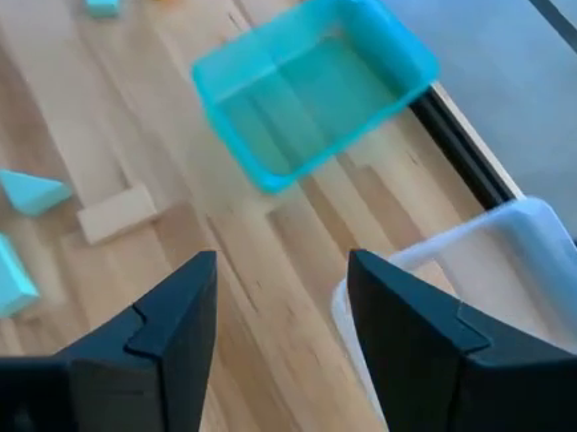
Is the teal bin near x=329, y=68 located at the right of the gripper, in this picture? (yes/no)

yes

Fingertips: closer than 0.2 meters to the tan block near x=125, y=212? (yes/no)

no

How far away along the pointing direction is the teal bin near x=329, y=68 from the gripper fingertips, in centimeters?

35.8 centimeters in the pointing direction.

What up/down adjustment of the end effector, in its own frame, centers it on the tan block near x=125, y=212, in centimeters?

Go 8.7 centimeters down.

